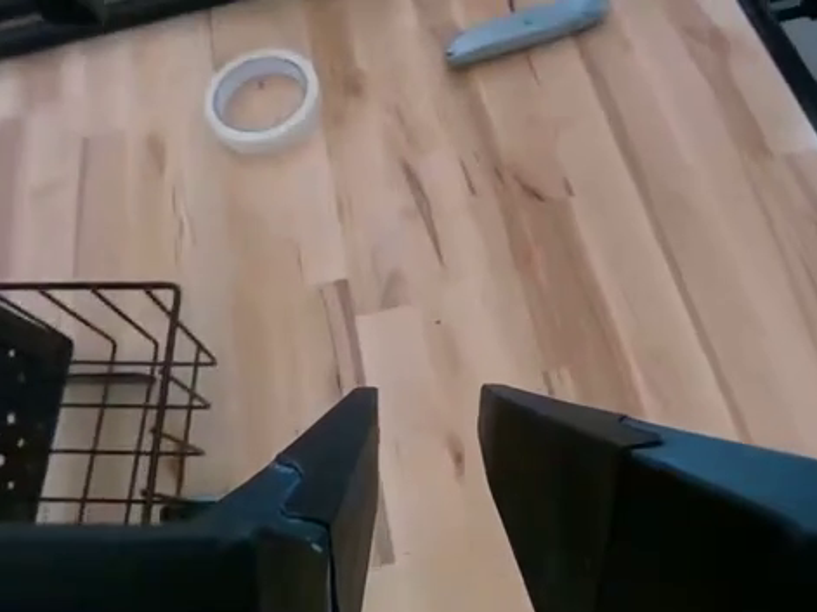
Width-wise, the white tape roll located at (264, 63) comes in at 9.8 cm.
